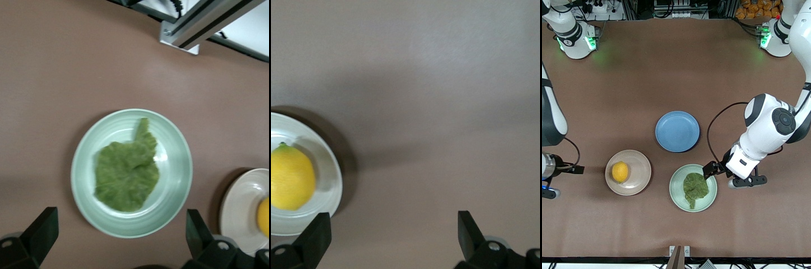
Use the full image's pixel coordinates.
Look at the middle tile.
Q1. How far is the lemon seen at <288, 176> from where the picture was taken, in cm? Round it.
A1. 27 centimeters

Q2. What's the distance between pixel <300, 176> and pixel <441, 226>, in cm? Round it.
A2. 23 centimeters

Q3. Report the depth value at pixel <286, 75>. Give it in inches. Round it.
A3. 11 inches

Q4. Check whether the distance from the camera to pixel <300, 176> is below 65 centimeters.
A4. yes

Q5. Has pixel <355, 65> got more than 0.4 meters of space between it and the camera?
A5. no

